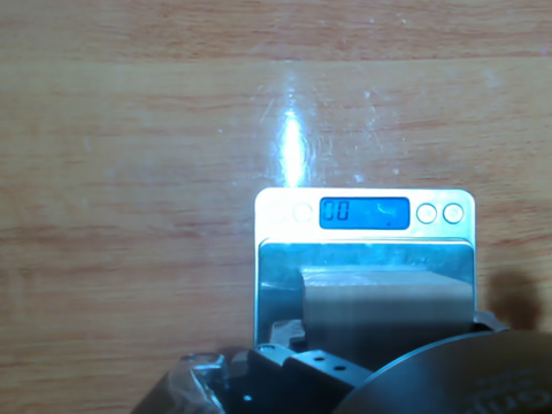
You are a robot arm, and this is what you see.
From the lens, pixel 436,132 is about 10 inches away.
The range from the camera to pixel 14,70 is 11 inches.
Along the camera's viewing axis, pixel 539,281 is 10 inches out.
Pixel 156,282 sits 10 inches from the camera.
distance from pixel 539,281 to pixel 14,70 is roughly 11 inches
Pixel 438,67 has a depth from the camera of 10 inches.
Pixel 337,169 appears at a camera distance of 10 inches.
